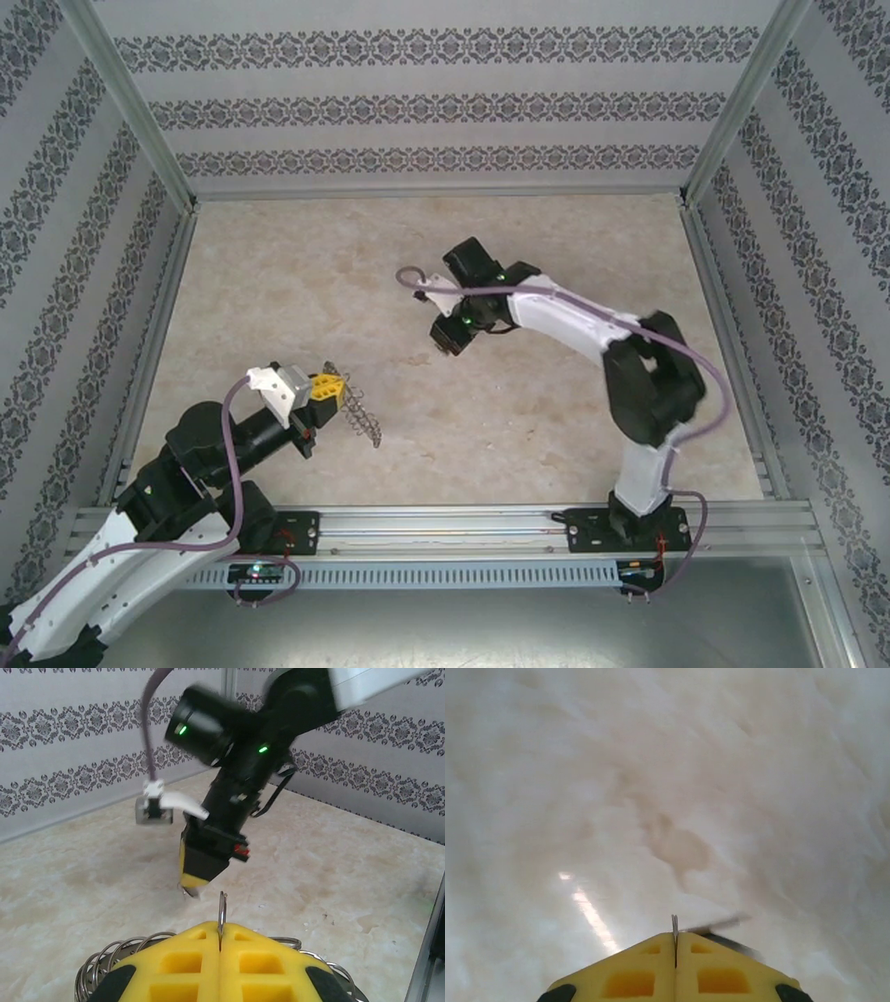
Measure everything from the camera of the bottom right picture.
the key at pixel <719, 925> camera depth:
0.175 meters
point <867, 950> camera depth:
0.157 meters
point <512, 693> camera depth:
0.209 meters
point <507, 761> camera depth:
0.208 meters
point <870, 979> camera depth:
0.157 meters
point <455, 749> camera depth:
0.218 meters
